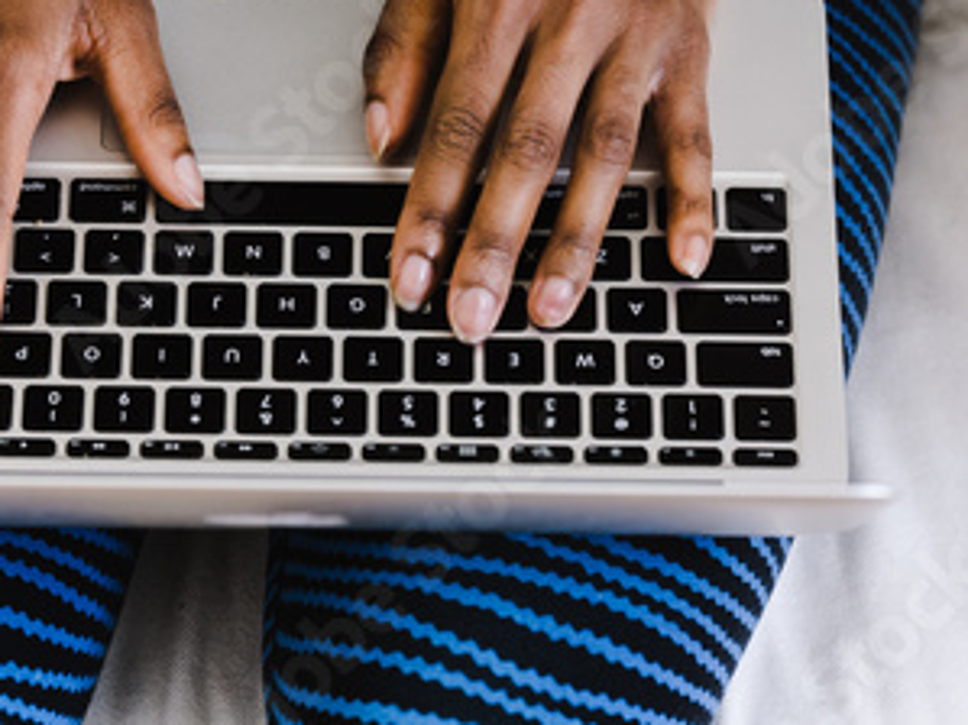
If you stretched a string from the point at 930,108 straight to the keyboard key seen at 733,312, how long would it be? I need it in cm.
23 cm
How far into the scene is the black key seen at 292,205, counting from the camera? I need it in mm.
648 mm
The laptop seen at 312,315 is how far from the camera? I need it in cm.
64 cm
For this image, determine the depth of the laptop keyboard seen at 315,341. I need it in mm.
640 mm
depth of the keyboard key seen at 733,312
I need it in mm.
638 mm
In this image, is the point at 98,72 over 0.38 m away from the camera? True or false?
true
